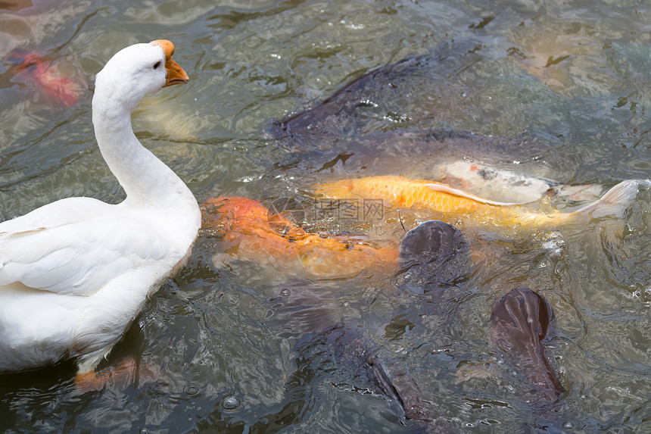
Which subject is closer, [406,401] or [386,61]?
[406,401]

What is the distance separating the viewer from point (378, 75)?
221 inches

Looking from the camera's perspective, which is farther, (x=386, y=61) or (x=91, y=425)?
(x=386, y=61)

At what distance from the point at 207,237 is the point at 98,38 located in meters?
3.11

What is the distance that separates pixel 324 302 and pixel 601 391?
171cm

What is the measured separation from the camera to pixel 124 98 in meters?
3.61

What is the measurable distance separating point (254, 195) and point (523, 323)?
233cm

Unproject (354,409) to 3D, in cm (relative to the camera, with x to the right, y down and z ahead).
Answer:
(16, 107, 324)

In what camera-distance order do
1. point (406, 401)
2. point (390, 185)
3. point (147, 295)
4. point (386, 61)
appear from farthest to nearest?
point (386, 61)
point (390, 185)
point (147, 295)
point (406, 401)

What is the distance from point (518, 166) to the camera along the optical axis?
486 centimetres

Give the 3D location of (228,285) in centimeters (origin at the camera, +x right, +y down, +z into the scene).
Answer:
(-67, 47, 400)

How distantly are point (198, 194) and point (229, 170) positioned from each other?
0.36m

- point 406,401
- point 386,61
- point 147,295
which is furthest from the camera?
point 386,61

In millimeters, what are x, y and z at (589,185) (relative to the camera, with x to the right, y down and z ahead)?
(2061, -242, 4539)

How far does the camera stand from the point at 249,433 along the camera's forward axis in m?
3.14

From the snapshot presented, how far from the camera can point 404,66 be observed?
5.74 m

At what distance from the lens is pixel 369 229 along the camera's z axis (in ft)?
14.4

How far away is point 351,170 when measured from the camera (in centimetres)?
494

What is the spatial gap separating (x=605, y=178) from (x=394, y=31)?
2763 millimetres

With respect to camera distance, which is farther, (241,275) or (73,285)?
(241,275)

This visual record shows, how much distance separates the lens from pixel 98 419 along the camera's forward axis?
10.6 feet

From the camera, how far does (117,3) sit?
656cm

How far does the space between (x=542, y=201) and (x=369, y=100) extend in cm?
189
